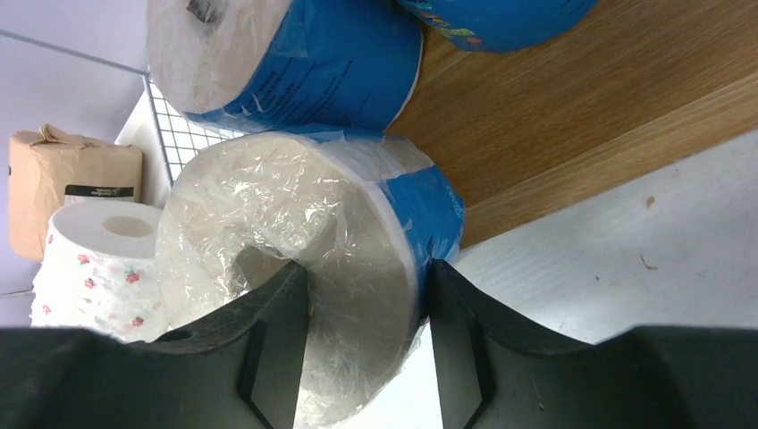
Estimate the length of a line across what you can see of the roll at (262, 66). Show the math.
Actual size ≈ 13.9 cm
Edge pixels: (150, 66), (418, 66)
Size in the image = 418 - 150 = 268 px
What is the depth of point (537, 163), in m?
0.191
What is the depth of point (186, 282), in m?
0.149
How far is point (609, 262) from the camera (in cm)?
18.5
